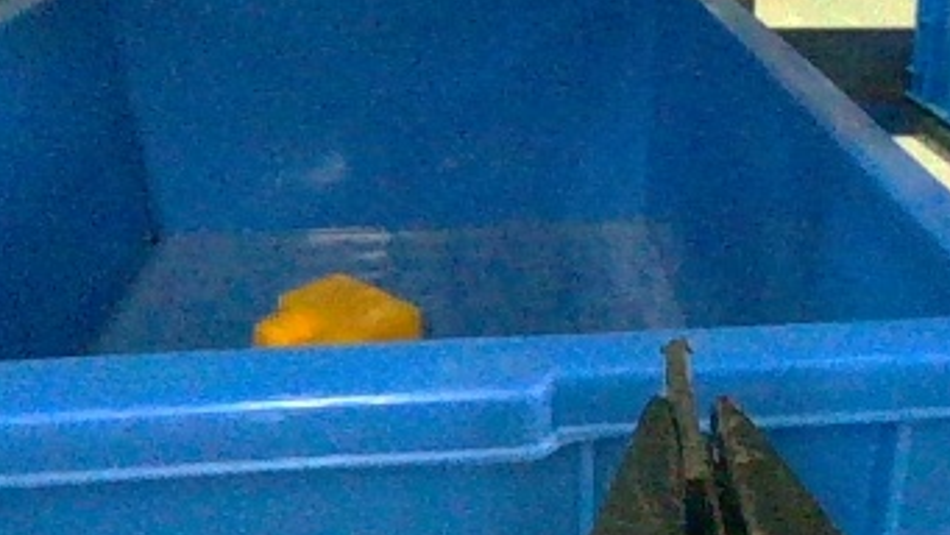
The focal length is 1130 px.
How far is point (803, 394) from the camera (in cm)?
22.3
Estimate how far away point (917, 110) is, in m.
1.10
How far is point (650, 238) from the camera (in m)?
0.67
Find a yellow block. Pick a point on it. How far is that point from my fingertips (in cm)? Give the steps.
Where the fingertips would meet: pixel (688, 449), depth ≈ 10.0 cm
Yellow block: pixel (335, 313), depth ≈ 52.4 cm
Ahead = object depth − fingertip depth = 52.4 − 10.0 = 42.4 cm
Right of the fingertips ≈ -12.7 cm
Down from the fingertips ≈ 3.3 cm
Straight-line distance = √(ahead² + right² + down²) = √(42.4² + (-12.7)² + 3.3²) = 44.4 cm
